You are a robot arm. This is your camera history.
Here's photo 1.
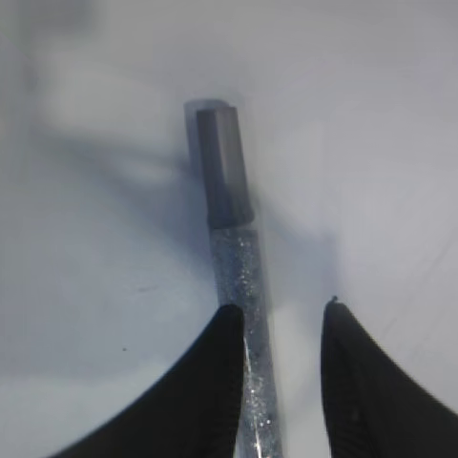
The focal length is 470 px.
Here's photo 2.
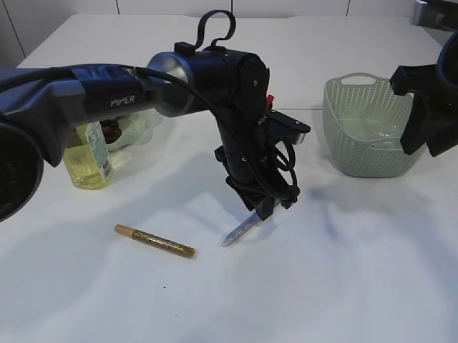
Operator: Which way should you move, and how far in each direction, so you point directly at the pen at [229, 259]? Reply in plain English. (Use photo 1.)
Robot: Lining up the fingers on the pen at [229, 259] means moving them 0.6 inches left and 0.5 inches up.
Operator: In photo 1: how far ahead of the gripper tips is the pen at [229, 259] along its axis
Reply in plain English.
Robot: The axial distance from the jaws to the pen at [229, 259] is 0.9 inches.
